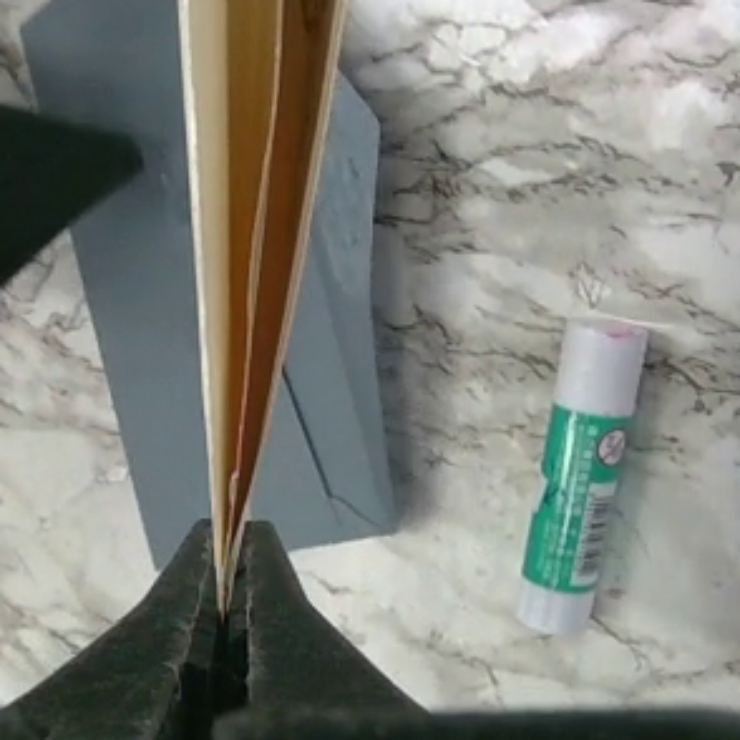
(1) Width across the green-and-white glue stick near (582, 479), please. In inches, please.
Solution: About 0.7 inches across.
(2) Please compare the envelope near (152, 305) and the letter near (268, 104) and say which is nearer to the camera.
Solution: The letter is in front.
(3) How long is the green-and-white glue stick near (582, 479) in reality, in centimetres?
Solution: close to 8.2 centimetres
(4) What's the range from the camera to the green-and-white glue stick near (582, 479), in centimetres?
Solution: I'd say 24.5 centimetres.
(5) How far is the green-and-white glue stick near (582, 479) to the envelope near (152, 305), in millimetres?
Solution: Straight line: 176 millimetres.
